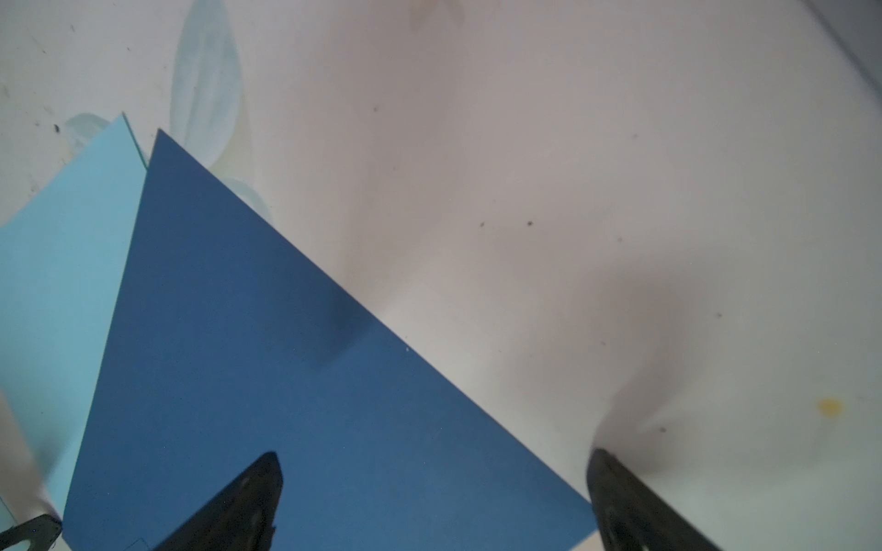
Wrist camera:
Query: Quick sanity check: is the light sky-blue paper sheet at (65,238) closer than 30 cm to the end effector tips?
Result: Yes.
